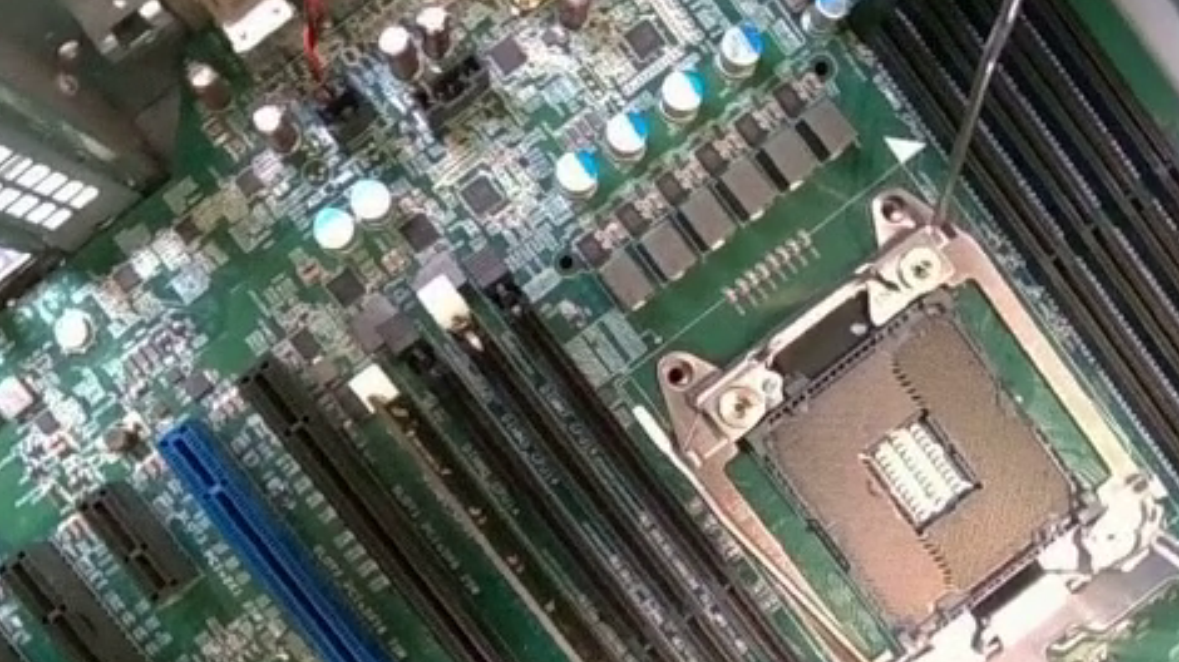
- I need the width of the empty CPU socket at x=929, y=482. Answer in cm. No need to be exact. Digits only.
= 5
